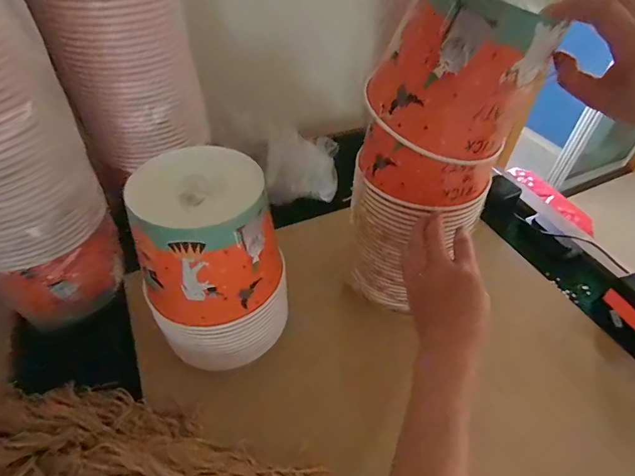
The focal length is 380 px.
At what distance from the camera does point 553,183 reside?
1982mm

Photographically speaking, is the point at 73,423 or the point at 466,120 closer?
the point at 466,120

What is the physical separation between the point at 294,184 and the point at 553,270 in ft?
1.505

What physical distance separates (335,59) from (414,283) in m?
0.625

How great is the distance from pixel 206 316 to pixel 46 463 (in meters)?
0.185

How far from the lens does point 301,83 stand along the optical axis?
33.19 inches

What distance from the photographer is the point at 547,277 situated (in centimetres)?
60.3

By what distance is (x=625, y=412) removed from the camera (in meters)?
0.458

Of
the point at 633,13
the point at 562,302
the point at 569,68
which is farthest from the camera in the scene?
the point at 562,302

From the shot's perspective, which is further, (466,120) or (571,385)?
(571,385)

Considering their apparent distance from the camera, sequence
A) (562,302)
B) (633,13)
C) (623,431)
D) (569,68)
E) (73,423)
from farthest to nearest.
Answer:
(562,302) → (623,431) → (73,423) → (569,68) → (633,13)

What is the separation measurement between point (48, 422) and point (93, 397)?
4.3 centimetres

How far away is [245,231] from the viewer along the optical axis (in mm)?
366

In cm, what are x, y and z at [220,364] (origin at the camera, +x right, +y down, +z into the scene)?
(-11.6, 15.2, 46.3)

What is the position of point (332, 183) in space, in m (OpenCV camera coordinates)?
(0.028, -0.099, 0.691)

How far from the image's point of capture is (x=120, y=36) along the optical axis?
0.445 metres

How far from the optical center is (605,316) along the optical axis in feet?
1.840

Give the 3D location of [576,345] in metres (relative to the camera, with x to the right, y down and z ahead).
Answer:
(0.355, 0.146, 0.509)

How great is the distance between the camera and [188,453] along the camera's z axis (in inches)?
14.26

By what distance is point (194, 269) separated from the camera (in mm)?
357

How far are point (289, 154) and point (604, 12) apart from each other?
46.8 cm

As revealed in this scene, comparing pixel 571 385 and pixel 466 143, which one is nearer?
pixel 466 143

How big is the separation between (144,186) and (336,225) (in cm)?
34.1
